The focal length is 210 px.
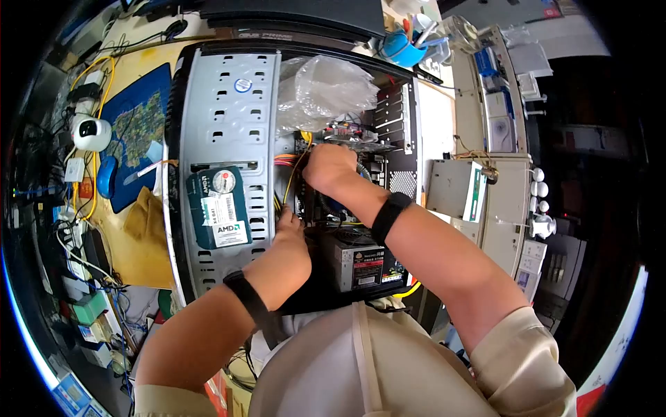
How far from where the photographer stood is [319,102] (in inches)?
11.07

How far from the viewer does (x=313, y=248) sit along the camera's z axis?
1.274 ft

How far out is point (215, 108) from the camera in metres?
0.228

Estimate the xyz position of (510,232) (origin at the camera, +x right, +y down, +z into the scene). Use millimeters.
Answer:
(1065, 85, 893)

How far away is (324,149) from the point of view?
1.002 ft

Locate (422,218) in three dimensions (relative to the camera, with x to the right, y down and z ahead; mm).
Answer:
(105, 2, 221)

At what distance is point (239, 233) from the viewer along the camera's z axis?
0.268m

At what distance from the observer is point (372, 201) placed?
236 millimetres

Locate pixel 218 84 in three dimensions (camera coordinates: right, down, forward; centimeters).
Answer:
(-14.8, -18.0, 22.1)

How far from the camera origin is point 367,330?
0.663 ft

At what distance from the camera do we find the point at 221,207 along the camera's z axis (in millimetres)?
255

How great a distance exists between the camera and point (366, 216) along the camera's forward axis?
0.244 metres
